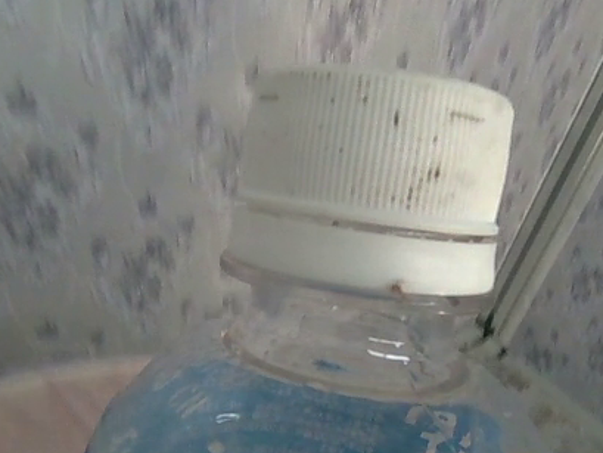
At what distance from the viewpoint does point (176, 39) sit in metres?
0.266

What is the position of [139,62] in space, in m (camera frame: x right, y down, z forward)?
(-0.072, -0.072, 0.261)

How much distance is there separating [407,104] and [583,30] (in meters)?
0.514

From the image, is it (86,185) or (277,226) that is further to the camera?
(86,185)

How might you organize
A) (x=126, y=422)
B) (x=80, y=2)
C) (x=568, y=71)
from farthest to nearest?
(x=568, y=71) → (x=80, y=2) → (x=126, y=422)

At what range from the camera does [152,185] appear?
301 mm

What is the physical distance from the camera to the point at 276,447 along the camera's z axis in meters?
0.066

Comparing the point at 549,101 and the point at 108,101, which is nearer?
the point at 108,101

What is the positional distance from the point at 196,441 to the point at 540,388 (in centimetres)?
66.0

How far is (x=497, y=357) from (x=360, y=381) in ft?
2.205

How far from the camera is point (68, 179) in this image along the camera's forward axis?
0.268 metres

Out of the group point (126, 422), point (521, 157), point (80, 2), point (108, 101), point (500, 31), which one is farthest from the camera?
point (521, 157)

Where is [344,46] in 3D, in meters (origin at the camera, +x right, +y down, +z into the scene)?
(0.024, -0.101, 0.336)

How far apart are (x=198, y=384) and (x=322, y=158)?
0.112 ft

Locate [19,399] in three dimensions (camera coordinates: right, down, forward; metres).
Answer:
(-0.087, 0.053, 0.173)

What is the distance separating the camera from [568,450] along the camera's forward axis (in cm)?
57.1

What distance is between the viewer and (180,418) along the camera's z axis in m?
0.071

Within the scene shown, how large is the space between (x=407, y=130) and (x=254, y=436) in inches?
1.65

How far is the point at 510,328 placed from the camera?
742mm

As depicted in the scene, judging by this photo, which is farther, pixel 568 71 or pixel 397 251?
pixel 568 71

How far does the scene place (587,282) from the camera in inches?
25.87

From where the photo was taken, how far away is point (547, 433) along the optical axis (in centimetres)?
58.5
